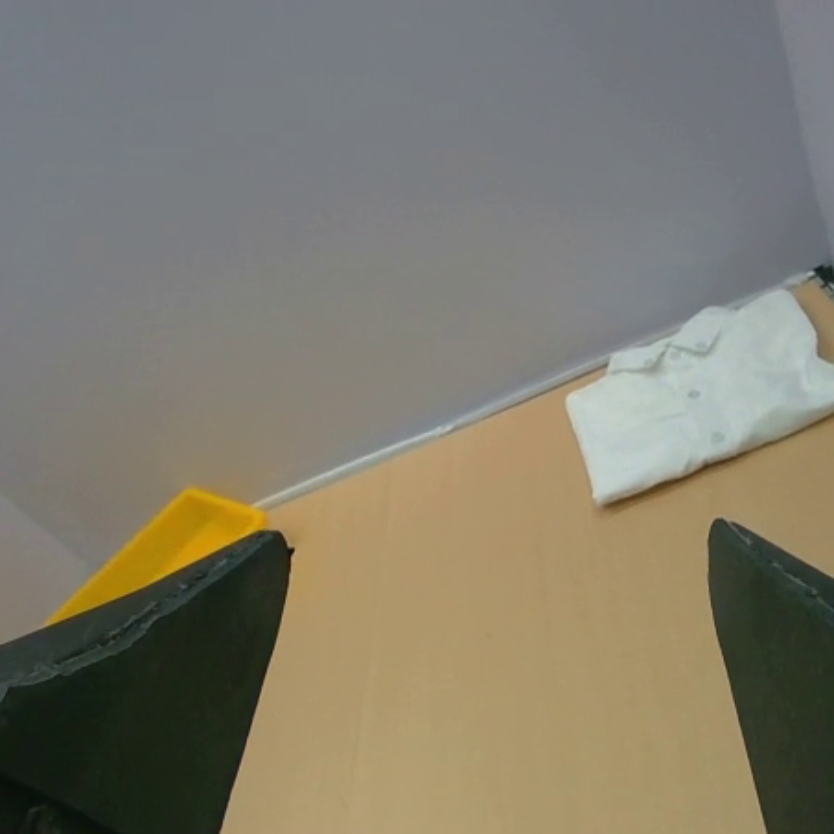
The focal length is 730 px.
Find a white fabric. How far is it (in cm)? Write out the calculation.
Pixel: (735, 382)
Edges: (578, 437), (817, 344)
Size in pixels = sqrt((817 - 578)^2 + (437 - 344)^2) = 256 px
Actual size: about 26.7 cm
Depth = focal length * actual size / size in pixels = 730 * 26.7 / 256 = 76.1 cm
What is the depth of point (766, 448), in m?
0.707
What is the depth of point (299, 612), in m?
0.831
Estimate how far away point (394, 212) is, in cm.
83.5
